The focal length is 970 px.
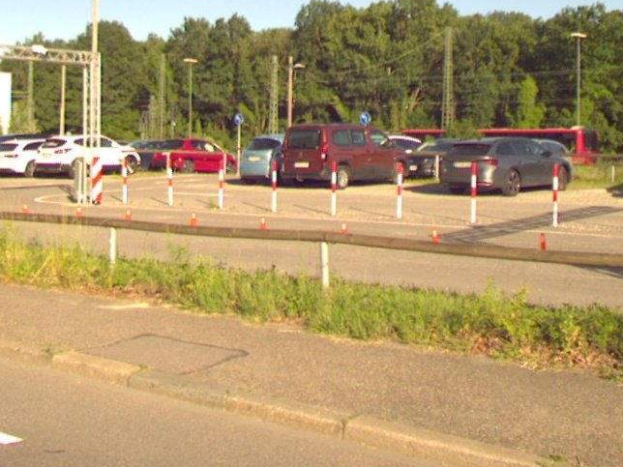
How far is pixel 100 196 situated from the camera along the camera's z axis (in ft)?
73.1

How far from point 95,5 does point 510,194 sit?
22.4 meters

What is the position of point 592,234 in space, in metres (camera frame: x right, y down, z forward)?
(4.31, -0.02, 15.15)

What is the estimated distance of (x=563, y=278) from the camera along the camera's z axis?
10446 millimetres

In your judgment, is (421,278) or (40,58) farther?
(40,58)

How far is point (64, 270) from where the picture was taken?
10291 mm

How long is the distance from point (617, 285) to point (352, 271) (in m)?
2.93

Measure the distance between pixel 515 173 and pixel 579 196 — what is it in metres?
1.64

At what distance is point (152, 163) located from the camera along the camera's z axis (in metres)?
39.0

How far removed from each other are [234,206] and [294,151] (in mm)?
6292

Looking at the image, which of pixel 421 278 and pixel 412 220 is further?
pixel 412 220

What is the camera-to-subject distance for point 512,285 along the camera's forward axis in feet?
33.0

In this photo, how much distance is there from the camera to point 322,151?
26831 mm

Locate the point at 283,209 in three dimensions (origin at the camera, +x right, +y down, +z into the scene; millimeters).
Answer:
(-596, -522, 20541)

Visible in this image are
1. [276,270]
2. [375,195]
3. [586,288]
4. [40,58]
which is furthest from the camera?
[375,195]

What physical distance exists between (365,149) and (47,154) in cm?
1284

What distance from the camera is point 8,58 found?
2037cm

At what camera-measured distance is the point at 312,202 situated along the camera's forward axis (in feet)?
73.4

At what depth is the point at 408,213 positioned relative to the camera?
1934 cm

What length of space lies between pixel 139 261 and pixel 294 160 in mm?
15766

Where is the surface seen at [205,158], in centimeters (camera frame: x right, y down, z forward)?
(-440, -306, 3969)

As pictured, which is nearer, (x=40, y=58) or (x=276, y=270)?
(x=276, y=270)

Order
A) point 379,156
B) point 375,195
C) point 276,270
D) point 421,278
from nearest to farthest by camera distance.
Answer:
point 421,278 → point 276,270 → point 375,195 → point 379,156
